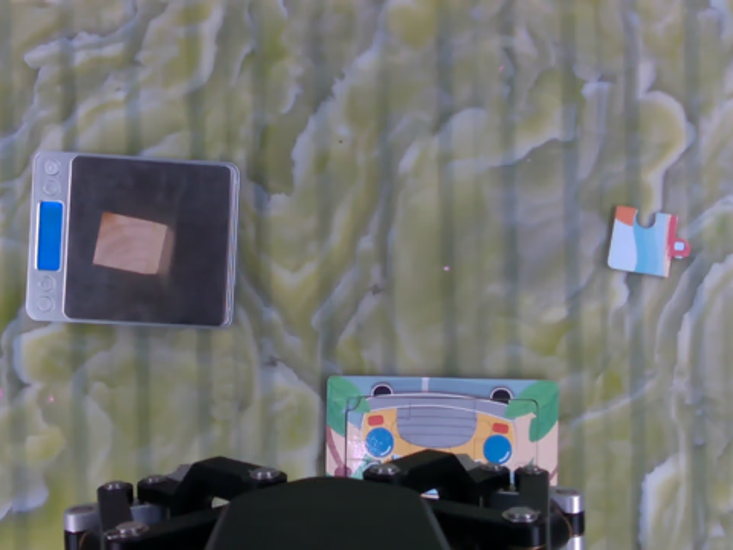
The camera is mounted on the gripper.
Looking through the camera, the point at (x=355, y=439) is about 435 millimeters away.
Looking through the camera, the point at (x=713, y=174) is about 455 millimeters away.
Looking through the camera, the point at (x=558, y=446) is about 446 millimeters away.
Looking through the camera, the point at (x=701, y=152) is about 454 millimeters away.
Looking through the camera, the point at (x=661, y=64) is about 452 millimeters away.
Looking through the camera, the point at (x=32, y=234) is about 412 millimeters away.
